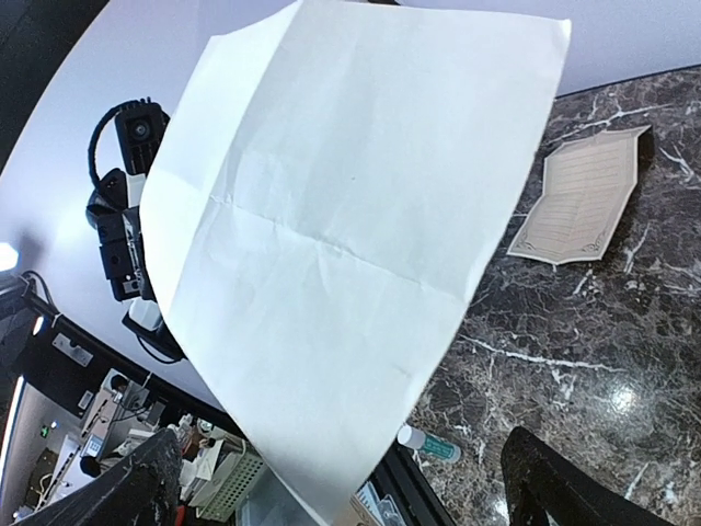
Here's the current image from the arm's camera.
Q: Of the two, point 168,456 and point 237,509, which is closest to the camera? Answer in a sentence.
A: Point 168,456 is closest.
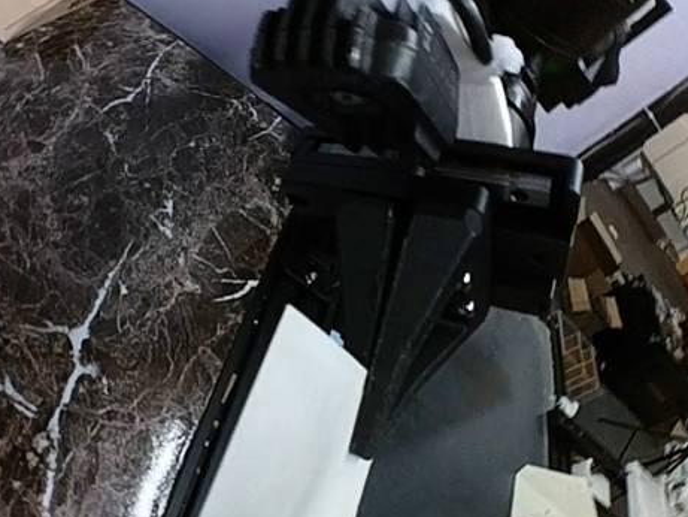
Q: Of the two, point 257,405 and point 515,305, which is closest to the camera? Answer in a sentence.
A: Point 257,405 is closest.
